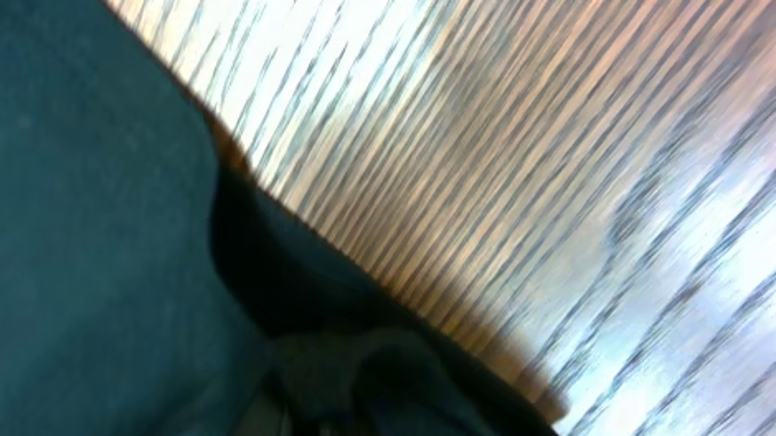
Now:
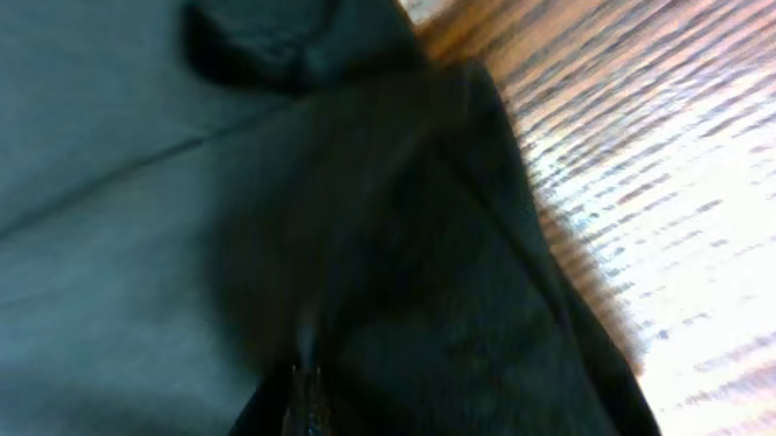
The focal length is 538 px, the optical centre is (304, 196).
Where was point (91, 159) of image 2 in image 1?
[63, 336]
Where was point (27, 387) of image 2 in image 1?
out of view
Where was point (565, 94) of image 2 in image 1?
[329, 218]
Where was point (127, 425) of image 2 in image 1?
out of view
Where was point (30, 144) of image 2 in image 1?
[25, 336]
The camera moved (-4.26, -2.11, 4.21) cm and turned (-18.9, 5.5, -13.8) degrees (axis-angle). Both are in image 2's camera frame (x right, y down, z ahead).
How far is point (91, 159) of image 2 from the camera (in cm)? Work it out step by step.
Same point in image 1: (63, 336)
Lens distortion: small
Corrected for the turn = (63, 336) rotated by (18.9, -5.5, 13.8) degrees = (-4, 90)
Disparity in x = -4 - 91 = -95 px
Pixels from centre = -4 - 304 = -308 px
Depth = (focal length * move right - pixels from centre * move ahead) / disparity = (538 * (-4.26) - (-308) * 4.21) / (-95) = (-2291.88 - (-1296.68)) / (-95) = -995.2 / (-95) = 10.5 cm
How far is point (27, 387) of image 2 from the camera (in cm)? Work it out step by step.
Same point in image 1: out of view, so can't triangulate
Estimated depth ≈ 13.6 cm
